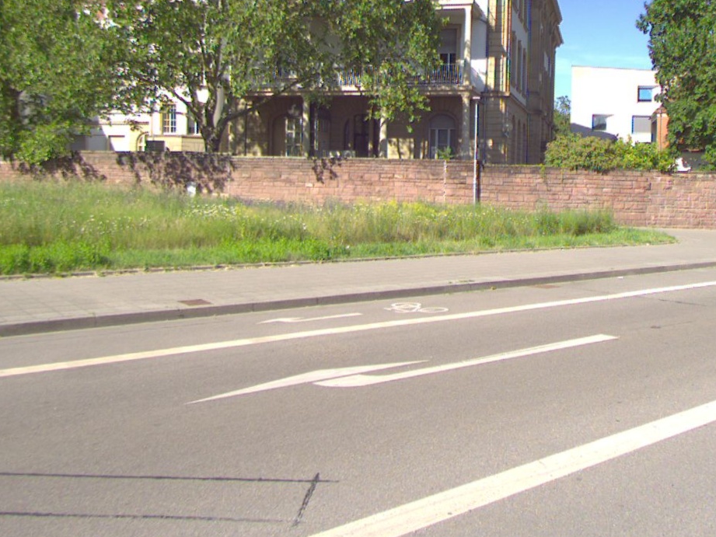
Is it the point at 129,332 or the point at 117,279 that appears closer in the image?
the point at 129,332

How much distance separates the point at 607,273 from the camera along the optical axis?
48.4ft

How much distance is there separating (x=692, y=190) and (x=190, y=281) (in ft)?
80.6

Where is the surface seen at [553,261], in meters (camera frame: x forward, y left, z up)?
(15.42, -3.96, 0.13)

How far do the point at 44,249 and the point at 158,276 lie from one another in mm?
2038

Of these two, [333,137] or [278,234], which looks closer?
[278,234]

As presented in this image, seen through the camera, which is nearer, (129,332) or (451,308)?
(129,332)

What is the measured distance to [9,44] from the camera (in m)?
30.3

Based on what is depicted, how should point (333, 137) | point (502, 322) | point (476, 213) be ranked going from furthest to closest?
point (333, 137), point (476, 213), point (502, 322)

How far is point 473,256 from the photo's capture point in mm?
15883

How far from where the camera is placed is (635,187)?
2958 cm

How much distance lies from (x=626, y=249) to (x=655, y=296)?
22.7 ft

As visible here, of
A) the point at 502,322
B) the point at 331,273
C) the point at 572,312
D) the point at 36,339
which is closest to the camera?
the point at 36,339

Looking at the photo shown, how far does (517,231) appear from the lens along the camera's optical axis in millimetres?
20195

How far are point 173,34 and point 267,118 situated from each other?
13.4m

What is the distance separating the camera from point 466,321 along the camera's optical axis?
9.27m

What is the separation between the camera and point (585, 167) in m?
29.4

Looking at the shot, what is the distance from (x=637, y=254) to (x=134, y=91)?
2688cm

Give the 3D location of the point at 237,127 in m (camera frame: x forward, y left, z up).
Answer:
(46.16, 7.19, 8.16)

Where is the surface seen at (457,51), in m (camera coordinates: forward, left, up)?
(41.73, -5.55, 11.58)

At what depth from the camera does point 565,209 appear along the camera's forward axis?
24191 millimetres

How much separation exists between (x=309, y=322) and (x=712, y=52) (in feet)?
111

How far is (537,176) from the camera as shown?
2944 cm
